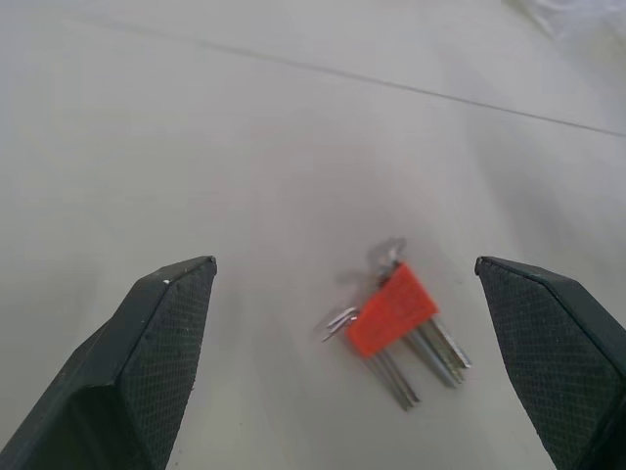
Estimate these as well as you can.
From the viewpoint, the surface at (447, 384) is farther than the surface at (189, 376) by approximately 8.7 centimetres.
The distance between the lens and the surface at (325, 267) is 17.7 centimetres.
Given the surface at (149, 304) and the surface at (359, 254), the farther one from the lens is the surface at (359, 254).
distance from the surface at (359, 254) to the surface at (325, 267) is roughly 2.2 centimetres
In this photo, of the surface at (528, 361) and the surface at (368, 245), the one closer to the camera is the surface at (528, 361).
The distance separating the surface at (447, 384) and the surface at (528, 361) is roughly 9.9 centimetres.
